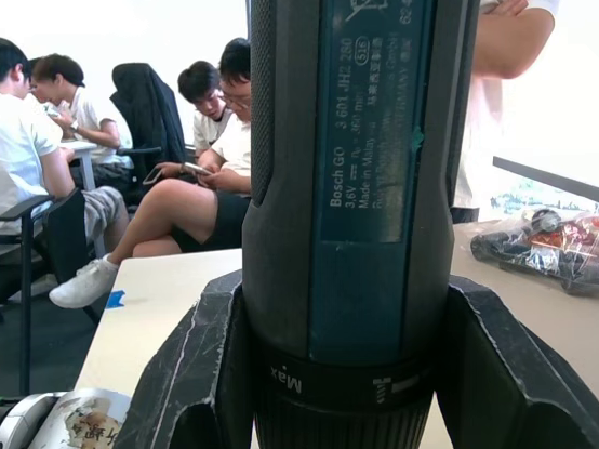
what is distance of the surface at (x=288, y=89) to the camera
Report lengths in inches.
2.4 inches.
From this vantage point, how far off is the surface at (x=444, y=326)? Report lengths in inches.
3.0 inches.
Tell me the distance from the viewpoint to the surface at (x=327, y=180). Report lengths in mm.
61 millimetres.
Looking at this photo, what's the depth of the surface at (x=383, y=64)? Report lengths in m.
0.058 metres.
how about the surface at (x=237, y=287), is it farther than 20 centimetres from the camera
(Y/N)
N.
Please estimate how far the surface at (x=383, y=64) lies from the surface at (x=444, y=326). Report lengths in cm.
4.6 centimetres.
